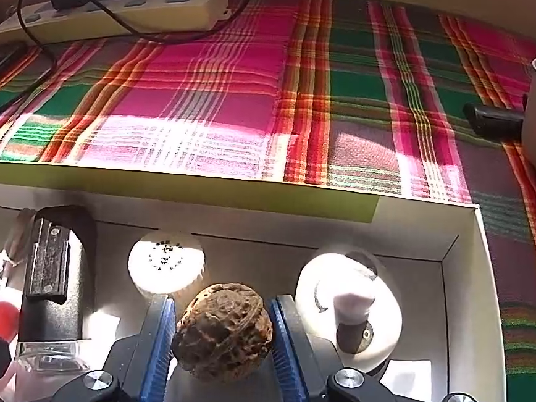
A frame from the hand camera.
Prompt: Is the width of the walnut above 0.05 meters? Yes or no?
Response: No.

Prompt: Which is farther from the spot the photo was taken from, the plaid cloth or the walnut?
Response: The plaid cloth.

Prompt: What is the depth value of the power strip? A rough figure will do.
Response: 0.28 meters.

